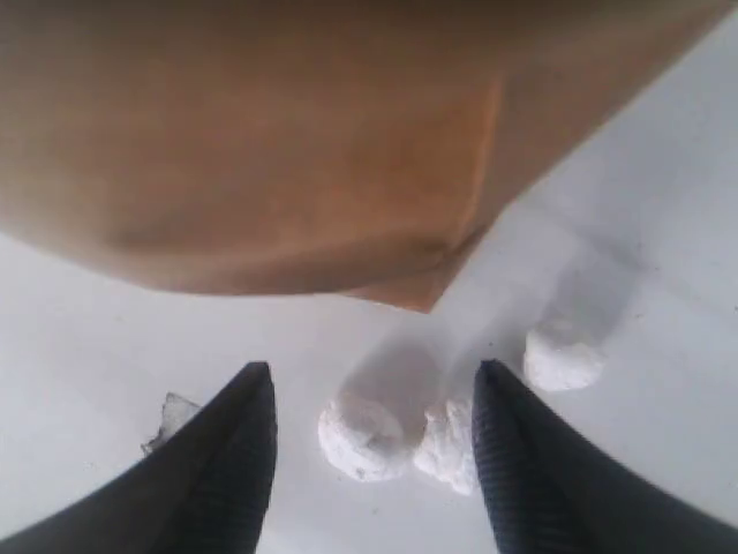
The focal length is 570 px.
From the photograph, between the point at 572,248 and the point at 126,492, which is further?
the point at 572,248

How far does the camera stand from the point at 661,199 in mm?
169

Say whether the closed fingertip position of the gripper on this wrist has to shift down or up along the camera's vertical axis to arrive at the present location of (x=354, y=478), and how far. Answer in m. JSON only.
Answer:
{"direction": "down", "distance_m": 0.027}

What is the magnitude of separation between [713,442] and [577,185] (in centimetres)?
7.8

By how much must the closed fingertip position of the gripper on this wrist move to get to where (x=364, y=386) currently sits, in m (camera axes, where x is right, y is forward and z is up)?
(-0.002, 0.034, -0.004)

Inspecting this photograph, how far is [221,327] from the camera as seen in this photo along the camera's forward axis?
6.16 inches

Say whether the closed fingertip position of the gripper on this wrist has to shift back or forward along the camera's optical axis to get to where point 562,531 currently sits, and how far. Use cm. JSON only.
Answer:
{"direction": "back", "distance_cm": 4.8}

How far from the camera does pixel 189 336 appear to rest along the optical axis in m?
0.156

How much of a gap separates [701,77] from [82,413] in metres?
0.205

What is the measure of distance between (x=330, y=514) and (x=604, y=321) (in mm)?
90

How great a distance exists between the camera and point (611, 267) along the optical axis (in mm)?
163

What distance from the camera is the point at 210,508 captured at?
7.6 centimetres

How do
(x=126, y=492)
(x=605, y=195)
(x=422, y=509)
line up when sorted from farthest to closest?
(x=605, y=195) > (x=422, y=509) > (x=126, y=492)

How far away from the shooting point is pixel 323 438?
0.150m

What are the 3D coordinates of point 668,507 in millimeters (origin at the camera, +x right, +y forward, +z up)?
(36, 68, -30)

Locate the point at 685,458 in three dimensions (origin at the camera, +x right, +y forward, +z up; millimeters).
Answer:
(84, 151, -55)

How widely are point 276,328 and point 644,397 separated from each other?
0.102 metres

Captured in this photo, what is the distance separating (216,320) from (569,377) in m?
0.094

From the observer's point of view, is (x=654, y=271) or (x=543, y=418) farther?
(x=654, y=271)

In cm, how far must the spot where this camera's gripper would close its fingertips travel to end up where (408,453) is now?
3.7

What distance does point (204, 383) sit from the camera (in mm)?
153

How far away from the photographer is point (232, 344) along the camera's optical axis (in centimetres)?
15.5

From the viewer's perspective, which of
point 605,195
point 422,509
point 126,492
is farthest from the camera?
point 605,195

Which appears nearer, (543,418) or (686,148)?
(543,418)

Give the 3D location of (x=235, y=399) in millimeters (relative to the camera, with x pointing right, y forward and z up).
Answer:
(-23, 97, -25)

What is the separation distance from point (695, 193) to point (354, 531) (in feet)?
0.445

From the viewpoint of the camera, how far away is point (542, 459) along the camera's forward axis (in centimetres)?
8.0
